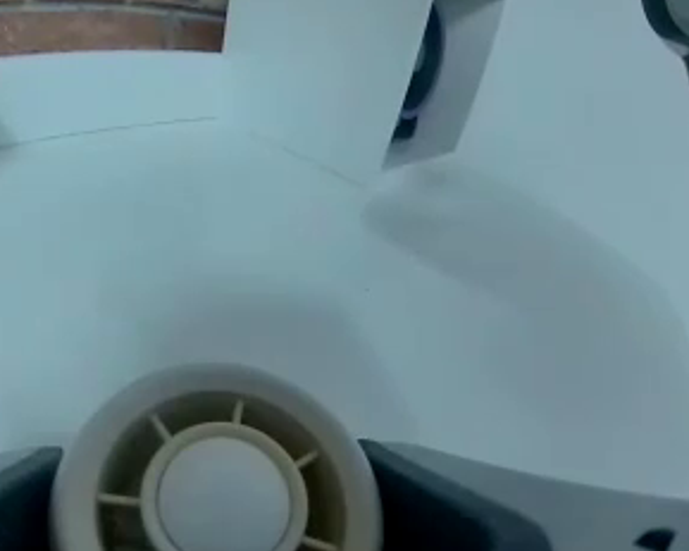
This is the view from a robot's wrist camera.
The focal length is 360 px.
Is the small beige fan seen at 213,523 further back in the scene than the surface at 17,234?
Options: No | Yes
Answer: No
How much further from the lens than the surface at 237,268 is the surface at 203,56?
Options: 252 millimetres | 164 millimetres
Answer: 164 millimetres
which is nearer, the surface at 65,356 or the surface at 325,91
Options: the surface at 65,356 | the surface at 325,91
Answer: the surface at 65,356
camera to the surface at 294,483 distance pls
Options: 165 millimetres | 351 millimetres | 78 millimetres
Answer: 78 millimetres
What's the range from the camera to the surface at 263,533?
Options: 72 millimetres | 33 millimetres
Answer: 72 millimetres
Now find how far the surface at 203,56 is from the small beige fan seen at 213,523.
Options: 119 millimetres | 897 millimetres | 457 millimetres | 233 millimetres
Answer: 457 millimetres
